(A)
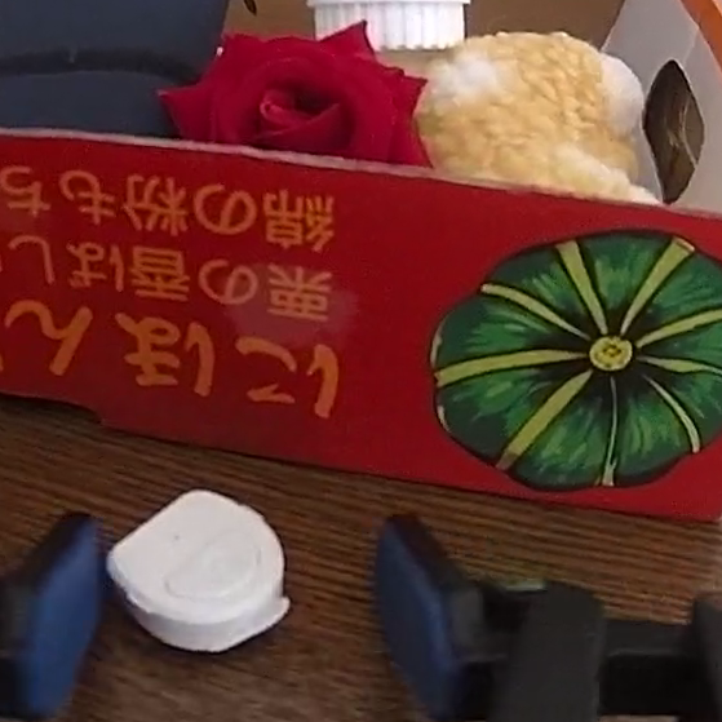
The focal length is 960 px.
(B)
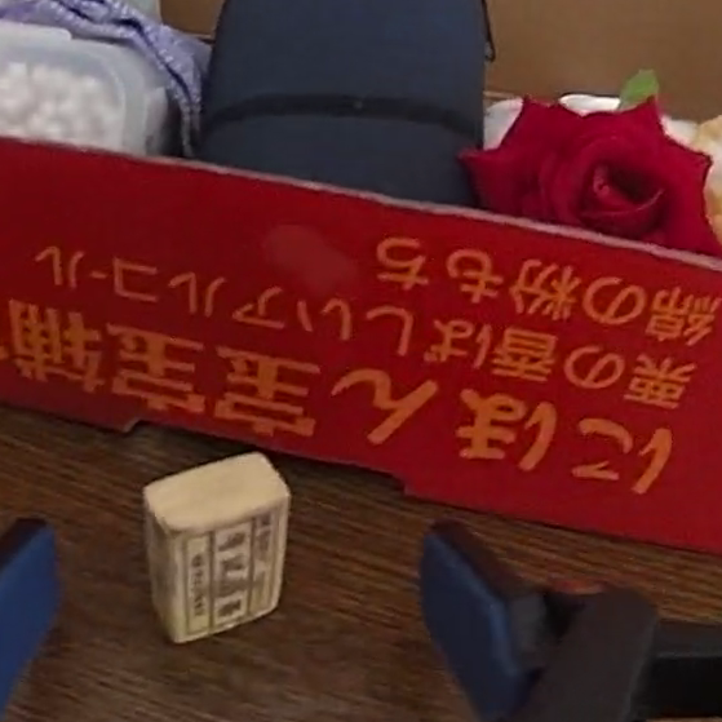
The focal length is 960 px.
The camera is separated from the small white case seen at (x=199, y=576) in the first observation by 15.8 cm.
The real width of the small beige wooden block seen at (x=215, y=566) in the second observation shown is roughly 2.4 cm.
